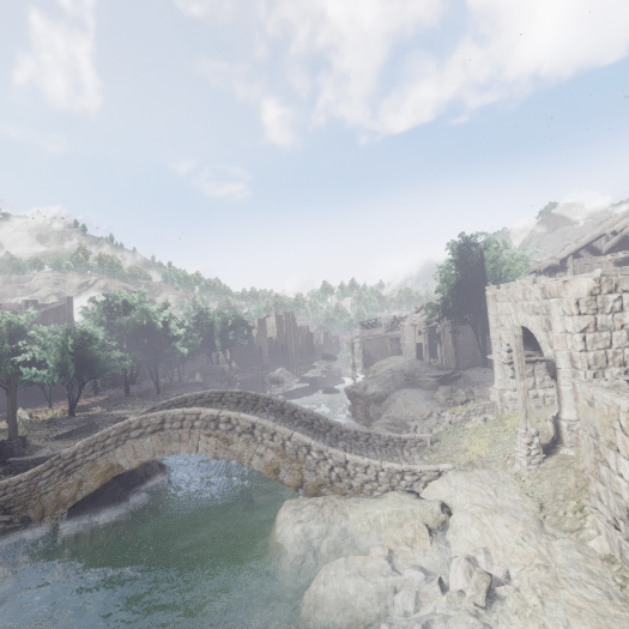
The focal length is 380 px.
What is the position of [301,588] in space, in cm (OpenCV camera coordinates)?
(-33, 788, 1153)

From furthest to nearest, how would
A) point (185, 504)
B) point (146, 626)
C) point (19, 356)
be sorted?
point (19, 356), point (185, 504), point (146, 626)

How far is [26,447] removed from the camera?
2548 cm

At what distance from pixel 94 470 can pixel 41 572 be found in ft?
10.7

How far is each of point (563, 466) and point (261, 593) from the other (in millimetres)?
10007

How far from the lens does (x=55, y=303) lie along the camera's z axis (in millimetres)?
55465

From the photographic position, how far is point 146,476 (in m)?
19.3

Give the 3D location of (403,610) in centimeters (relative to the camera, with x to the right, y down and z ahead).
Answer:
(210, 689, 920)

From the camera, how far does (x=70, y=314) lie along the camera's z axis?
5685cm

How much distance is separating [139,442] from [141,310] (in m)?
34.4

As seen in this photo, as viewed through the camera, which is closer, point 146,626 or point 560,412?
point 146,626

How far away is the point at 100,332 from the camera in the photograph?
34919 mm

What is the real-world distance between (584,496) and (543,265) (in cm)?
1989

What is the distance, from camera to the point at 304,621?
10195mm

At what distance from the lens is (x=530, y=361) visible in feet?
59.5

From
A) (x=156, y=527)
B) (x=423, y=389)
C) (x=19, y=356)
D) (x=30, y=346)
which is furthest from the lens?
(x=19, y=356)

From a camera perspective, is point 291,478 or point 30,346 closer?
point 291,478

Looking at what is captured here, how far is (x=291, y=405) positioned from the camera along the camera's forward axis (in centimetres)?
1866

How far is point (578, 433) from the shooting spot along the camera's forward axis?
1282 centimetres

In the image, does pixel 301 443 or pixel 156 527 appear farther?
pixel 156 527

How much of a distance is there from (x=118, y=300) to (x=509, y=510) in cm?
4674

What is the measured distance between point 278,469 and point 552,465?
9566mm

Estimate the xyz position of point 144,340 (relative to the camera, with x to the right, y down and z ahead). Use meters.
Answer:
(-19.76, 2.99, 46.62)
